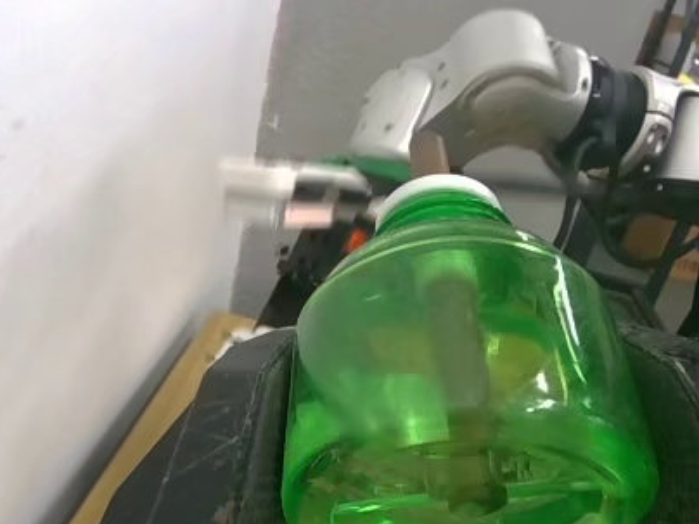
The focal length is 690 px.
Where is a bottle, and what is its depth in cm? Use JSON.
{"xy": [469, 438], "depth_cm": 6.8}
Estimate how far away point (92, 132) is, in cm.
34.6
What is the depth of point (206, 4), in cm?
46.2
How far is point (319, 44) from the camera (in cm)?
65.1
